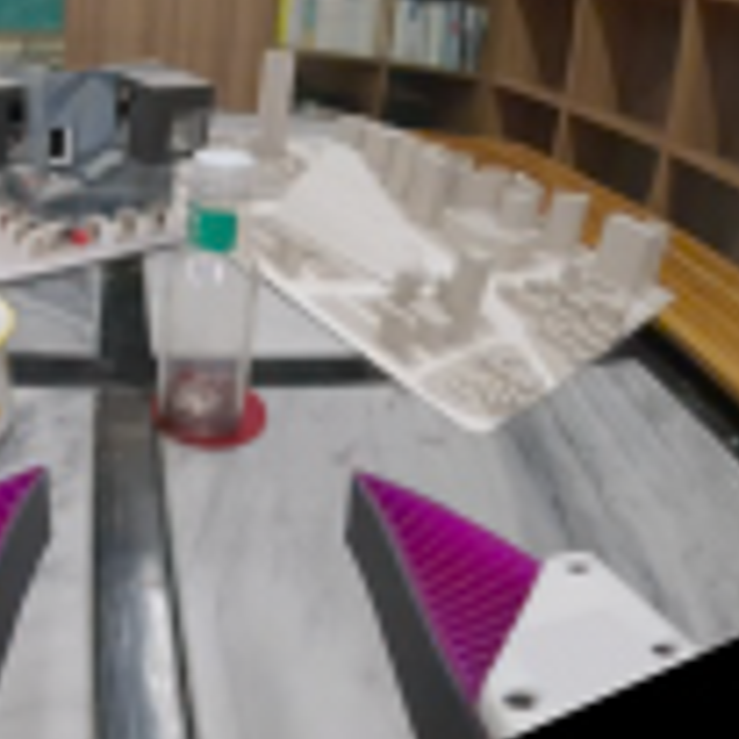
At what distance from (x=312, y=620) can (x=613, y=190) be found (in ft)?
7.883

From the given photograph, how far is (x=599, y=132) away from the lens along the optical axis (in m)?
2.243

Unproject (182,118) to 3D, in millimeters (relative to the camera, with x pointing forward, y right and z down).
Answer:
(640, -203, -280)

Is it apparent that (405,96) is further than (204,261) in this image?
Yes

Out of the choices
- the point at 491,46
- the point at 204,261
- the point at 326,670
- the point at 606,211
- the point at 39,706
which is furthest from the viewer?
the point at 491,46

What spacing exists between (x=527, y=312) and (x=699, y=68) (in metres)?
1.420

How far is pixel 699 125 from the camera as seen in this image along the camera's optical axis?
1673 millimetres

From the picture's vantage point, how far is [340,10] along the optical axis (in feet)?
6.818

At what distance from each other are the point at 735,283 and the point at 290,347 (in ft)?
4.025

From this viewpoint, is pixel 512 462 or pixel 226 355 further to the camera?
pixel 512 462

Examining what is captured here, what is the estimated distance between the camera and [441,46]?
2343 mm

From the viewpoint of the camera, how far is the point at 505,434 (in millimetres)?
542

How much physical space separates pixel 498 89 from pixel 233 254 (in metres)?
2.471

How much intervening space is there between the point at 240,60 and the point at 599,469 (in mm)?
2034

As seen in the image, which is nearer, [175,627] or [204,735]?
[204,735]

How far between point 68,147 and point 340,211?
35.8cm

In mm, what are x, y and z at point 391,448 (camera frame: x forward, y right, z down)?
(499, 19, 63)

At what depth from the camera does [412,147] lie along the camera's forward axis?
3.240 ft

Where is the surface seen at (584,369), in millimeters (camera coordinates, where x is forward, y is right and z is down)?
(664, 239, 9)

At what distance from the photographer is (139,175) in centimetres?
69.3

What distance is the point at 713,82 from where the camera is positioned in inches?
63.64

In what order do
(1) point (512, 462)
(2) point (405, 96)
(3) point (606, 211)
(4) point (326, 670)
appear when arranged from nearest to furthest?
(4) point (326, 670) → (1) point (512, 462) → (3) point (606, 211) → (2) point (405, 96)

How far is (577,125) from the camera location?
216.8cm
